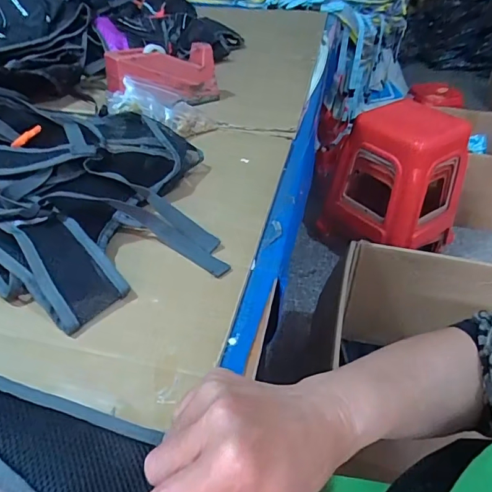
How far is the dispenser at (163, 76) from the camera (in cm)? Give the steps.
Endpoints: (106, 81), (214, 71)
True size ≈ 20.4 cm
Apparent size = √((214 − 106)² + (81 − 71)²) = 108 px
Focal length ≈ 440 px
Depth = focal length × true size ÷ apparent size = 440 × 20.4 ÷ 108 = 83.1 cm
